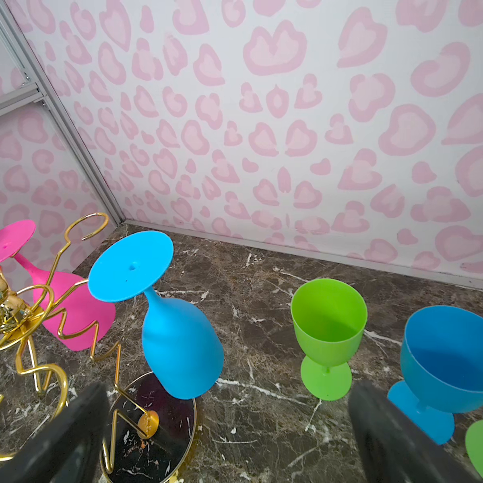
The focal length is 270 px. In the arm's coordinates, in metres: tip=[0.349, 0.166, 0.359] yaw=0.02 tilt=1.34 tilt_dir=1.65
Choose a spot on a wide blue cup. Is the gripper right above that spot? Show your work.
Wide blue cup: at (457, 355)
Going straight down, the gripper lands: below the image
Gap right in the image ≈ 0.204 m
Gap up in the image ≈ 0.109 m
Image right, in the arm's axes = (cos(yaw), sin(yaw)) = (cos(0.02), sin(0.02)) = (1.000, 0.020)
Image up, in the arm's axes = (-sin(yaw), cos(yaw)) = (-0.020, 1.000)
Move = gap right · image right + gap up · image up = 0.204 · (1.000, 0.020) + 0.109 · (-0.020, 1.000) = (0.202, 0.113) m
Goal = tip + move = (0.349, 0.166) + (0.202, 0.113) = (0.551, 0.279) m
Length of the move = √(0.202² + 0.113²) = 0.231 m
Lined up (within 0.02 m)? 0.231 ≥ 0.02, so no
